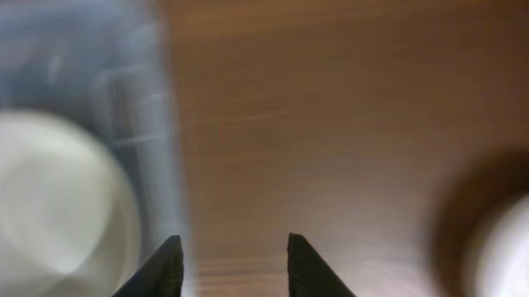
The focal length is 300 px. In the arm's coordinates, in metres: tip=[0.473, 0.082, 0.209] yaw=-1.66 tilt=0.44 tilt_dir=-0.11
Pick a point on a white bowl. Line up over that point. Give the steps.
White bowl: pixel (37, 217)
Going straight down, the gripper lands at: (227, 178)
Error right in the image ≈ -0.195 m
Error up in the image ≈ -0.041 m
Image right, in the arm's axes = (cos(yaw), sin(yaw)) = (cos(-1.66), sin(-1.66)) = (-0.089, -0.996)
Image up, in the arm's axes = (-sin(yaw), cos(yaw)) = (0.996, -0.089)
Move = error right · image right + error up · image up = -0.195 · (-0.089, -0.996) + (-0.041) · (0.996, -0.089) = (-0.023, 0.198) m
New position = tip + move = (0.473, 0.082) + (-0.023, 0.198) = (0.450, 0.280) m
Length of the move = √((-0.023)² + 0.198²) = 0.199 m
Lined up before the move (within 0.02 m)? 0.199 ≥ 0.02, so no
